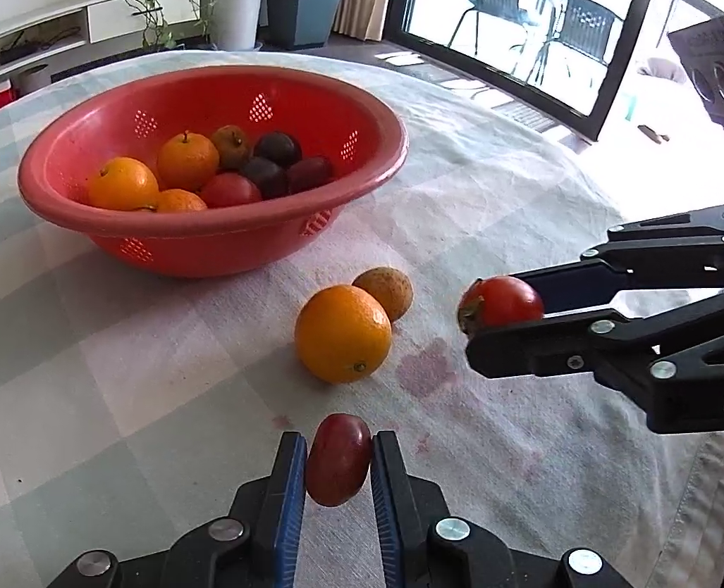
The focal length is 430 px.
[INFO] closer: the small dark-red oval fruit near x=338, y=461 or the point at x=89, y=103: the small dark-red oval fruit near x=338, y=461
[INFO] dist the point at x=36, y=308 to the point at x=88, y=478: 0.096 m
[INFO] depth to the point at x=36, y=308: 0.167 m
